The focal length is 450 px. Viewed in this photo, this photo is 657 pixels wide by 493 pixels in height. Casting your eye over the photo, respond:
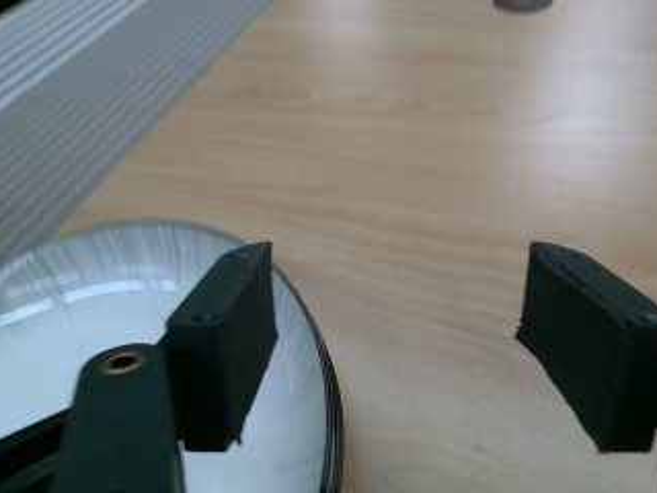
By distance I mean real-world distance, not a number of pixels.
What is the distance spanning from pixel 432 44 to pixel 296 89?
113 mm

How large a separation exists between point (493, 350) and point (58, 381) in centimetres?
18.0

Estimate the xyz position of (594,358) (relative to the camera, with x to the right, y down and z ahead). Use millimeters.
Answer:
(46, 19, 73)

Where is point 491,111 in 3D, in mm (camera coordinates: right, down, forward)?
(105, -86, 279)

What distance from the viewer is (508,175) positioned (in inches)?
9.54

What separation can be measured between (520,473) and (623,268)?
106 millimetres

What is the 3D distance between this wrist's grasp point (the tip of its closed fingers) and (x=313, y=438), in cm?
5.8

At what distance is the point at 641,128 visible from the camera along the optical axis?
9.73 inches

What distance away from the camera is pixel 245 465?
0.155 meters

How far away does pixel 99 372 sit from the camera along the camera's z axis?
6.8 centimetres

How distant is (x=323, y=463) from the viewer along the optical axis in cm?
12.4

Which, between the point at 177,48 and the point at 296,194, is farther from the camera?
the point at 177,48

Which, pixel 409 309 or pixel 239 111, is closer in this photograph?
pixel 409 309

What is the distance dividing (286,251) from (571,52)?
0.253 m

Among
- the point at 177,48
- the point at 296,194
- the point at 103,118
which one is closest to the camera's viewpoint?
the point at 296,194

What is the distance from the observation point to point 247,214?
0.845ft

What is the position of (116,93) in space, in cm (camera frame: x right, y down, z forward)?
(-16.9, -12.3, 37.0)

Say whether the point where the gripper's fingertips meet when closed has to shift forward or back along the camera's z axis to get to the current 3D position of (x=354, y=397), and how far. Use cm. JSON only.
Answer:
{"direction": "forward", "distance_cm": 7.0}

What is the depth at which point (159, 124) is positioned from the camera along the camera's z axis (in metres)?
0.332

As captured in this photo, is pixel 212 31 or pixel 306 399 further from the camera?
pixel 212 31

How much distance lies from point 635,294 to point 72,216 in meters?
0.294

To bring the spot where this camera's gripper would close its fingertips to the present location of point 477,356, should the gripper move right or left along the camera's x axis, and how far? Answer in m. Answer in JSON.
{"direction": "right", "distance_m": 0.045}

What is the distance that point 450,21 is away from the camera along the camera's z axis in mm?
362

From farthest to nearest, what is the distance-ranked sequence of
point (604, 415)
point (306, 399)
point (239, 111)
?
point (239, 111) > point (306, 399) > point (604, 415)

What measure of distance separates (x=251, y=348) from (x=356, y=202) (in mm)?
171

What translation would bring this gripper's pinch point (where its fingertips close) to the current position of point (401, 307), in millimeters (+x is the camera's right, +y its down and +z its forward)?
(16, 21, 92)

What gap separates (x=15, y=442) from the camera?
0.068 metres
